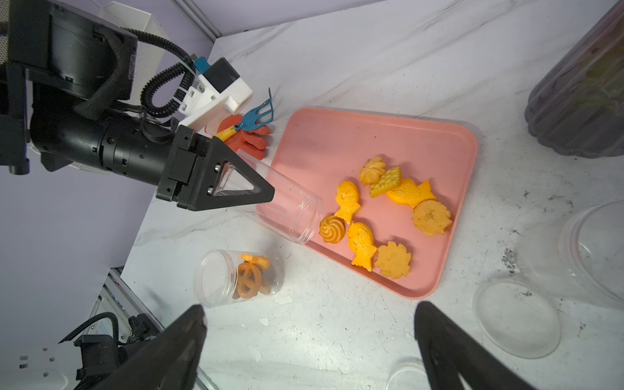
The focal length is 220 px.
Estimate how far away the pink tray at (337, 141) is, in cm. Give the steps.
Real size ≈ 31.0 cm
Edge pixels: (272, 162), (458, 219)
Size in the image = sqrt((458 - 272)^2 + (219 - 162)^2) = 195 px
Distance = focal length * real size / size in the image = 220 * 31.0 / 195 = 35.0 cm
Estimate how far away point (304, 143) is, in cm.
41.0
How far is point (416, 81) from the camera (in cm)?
34.4
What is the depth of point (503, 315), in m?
0.23
